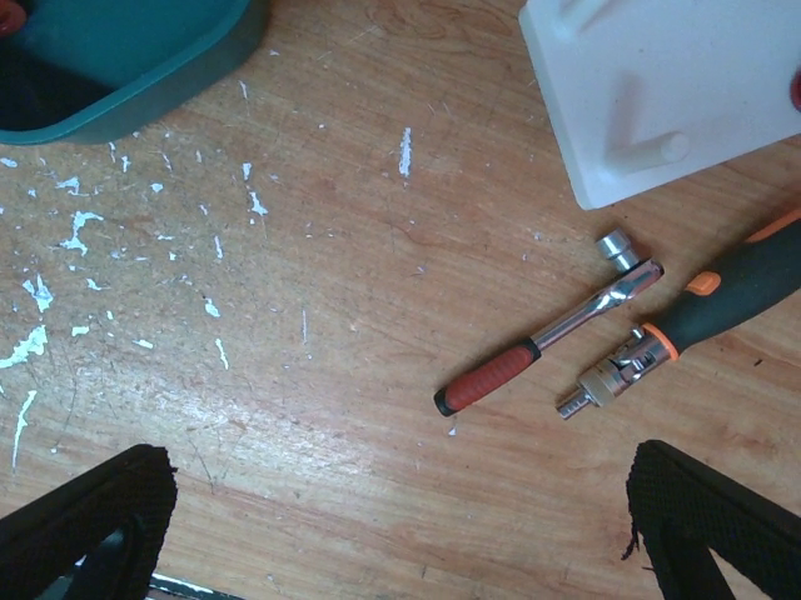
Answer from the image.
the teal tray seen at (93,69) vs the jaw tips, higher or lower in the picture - higher
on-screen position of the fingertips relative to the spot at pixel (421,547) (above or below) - above
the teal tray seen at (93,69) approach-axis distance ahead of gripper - 0.215 m
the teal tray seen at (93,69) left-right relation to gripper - left
